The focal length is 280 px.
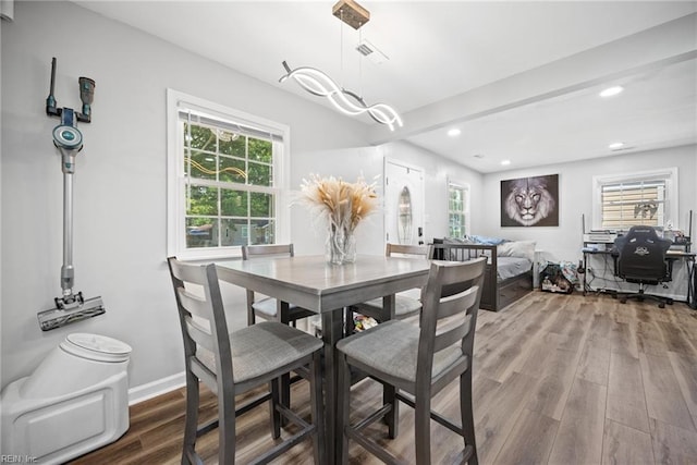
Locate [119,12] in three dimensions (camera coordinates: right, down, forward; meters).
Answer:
(-1.46, -1.40, 1.79)

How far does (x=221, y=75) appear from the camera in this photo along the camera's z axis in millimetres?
2340

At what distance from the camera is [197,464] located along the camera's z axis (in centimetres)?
113

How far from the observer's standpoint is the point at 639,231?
4.02 m

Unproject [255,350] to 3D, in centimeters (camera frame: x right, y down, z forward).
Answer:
(-39, 49, 118)

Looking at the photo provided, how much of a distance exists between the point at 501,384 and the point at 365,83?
2.75 metres

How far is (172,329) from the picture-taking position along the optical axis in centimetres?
206

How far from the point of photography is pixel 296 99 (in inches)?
113

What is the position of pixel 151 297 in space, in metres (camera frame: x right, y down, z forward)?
(-1.37, 0.46, 1.97)

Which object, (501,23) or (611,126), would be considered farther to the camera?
(611,126)

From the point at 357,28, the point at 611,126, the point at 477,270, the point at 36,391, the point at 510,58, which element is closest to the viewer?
the point at 477,270

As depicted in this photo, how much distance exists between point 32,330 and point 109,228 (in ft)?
2.17

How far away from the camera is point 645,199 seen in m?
4.77

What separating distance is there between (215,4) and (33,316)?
2.10 m

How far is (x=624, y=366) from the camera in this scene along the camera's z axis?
7.56ft

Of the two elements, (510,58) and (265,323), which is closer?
(265,323)

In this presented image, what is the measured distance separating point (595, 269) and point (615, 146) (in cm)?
216

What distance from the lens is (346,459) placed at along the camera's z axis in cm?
119

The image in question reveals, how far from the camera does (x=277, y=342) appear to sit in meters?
1.24

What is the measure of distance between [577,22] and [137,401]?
12.6 feet

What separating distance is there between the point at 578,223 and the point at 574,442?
17.0ft

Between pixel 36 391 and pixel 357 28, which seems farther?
pixel 357 28

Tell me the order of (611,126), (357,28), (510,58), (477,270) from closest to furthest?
(477,270) < (357,28) < (510,58) < (611,126)
